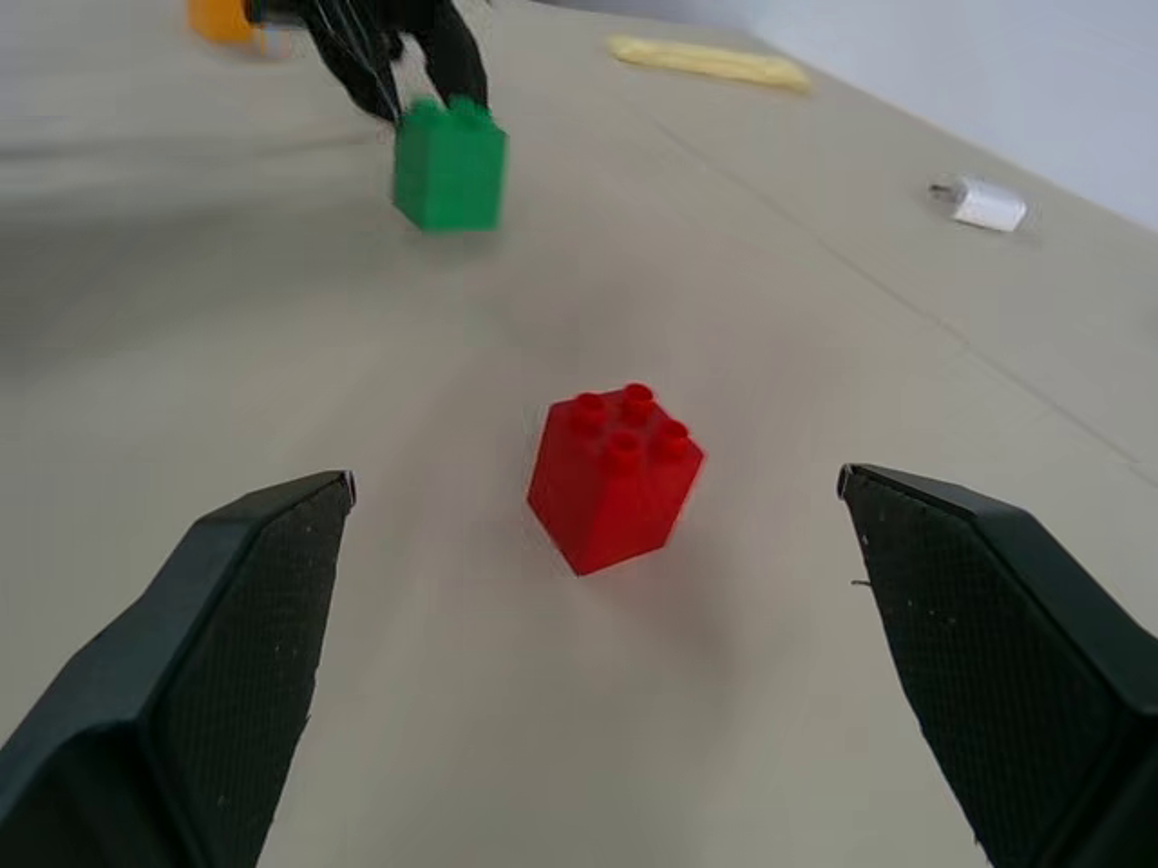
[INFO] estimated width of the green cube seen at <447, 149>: 4.8 cm
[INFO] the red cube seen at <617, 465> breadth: 4.8 cm
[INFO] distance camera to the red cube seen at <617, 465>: 17.4 cm
